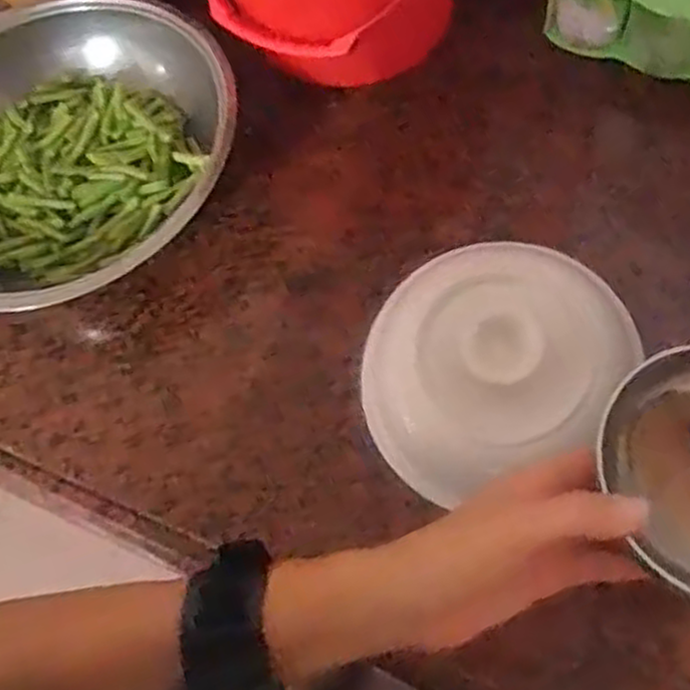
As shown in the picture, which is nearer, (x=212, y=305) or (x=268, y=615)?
(x=268, y=615)

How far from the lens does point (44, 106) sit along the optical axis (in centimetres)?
66.8

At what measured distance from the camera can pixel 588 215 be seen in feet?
1.94

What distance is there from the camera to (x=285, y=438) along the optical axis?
57.5 cm

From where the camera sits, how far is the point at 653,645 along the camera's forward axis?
19.05 inches

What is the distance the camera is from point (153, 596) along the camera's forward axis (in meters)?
0.40

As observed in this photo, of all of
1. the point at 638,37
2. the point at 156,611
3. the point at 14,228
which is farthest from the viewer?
the point at 14,228

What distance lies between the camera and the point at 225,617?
0.37 meters

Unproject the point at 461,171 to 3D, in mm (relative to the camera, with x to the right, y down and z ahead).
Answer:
(95, -142, 619)

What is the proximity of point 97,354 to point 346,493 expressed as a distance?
8.69 inches

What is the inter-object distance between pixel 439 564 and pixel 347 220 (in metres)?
0.33

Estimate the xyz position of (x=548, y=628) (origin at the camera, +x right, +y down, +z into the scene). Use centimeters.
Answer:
(12.8, 17.4, 50.0)

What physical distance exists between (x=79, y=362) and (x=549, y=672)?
0.40 metres

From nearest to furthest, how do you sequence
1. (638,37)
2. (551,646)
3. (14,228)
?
(551,646), (638,37), (14,228)

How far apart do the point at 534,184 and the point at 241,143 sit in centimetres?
25.1

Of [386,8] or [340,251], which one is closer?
[386,8]

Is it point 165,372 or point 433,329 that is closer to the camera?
point 433,329

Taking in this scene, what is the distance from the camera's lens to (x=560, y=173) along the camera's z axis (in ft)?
1.98

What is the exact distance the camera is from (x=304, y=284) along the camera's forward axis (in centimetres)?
61.7

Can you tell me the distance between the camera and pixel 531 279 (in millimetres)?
511

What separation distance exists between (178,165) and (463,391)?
0.31m

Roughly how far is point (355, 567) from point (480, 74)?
1.460 feet

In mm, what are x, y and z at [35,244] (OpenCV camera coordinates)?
(-237, -82, 646)
